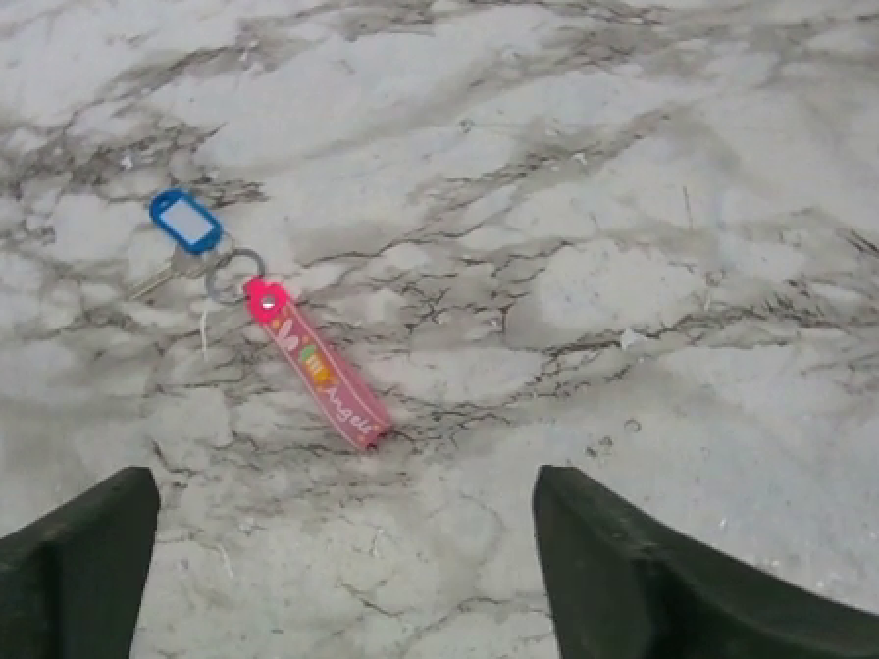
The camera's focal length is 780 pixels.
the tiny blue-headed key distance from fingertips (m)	0.286
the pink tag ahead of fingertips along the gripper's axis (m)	0.124
